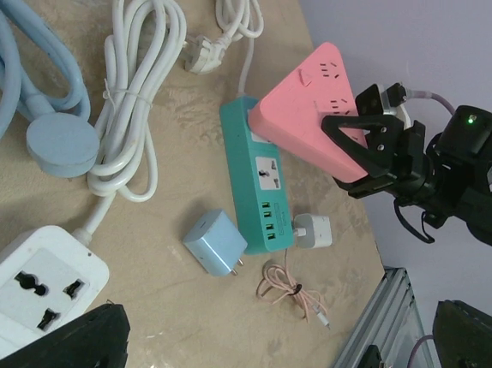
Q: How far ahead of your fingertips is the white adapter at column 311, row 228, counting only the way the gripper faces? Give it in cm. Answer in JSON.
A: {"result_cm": 27.8}
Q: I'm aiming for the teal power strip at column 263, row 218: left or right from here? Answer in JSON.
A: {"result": "left"}
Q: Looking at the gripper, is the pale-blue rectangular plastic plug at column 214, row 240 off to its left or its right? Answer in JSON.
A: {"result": "left"}
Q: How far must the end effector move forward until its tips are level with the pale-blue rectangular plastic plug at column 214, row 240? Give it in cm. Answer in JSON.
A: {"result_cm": 16.6}
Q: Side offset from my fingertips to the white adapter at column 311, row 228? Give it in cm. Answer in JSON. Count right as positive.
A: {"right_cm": 3.9}
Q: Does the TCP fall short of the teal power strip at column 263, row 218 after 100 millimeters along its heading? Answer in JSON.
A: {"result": true}
